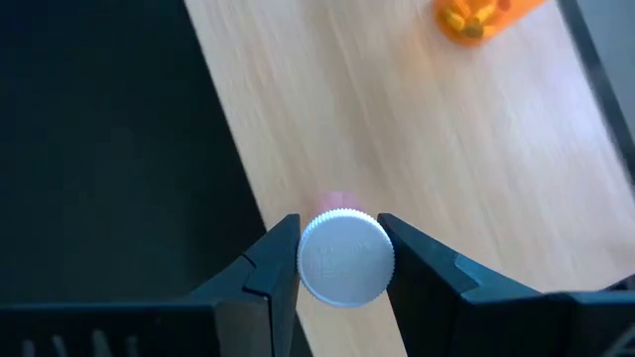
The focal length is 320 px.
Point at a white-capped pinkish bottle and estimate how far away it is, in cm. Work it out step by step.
Location: (345, 257)
Endpoints: (303, 231), (390, 278)
Size in the image = √((390 − 303)² + (278 − 231)²) = 99 px
Physical size ≈ 2.7 cm
Distance from the camera = focal length × physical size / size in the image = 320 × 2.7 / 99 = 8.7 cm
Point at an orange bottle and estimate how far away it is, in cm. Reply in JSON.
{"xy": [476, 16], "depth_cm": 15.6}
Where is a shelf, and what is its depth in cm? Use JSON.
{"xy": [417, 139], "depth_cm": 16.9}
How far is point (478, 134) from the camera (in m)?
0.17
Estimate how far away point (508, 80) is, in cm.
17.9
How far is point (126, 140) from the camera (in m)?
0.16
